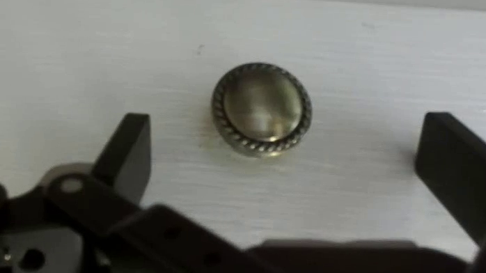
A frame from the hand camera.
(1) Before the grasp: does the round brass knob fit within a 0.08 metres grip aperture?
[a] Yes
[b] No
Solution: a
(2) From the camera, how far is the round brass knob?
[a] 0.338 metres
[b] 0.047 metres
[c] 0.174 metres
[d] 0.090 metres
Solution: c
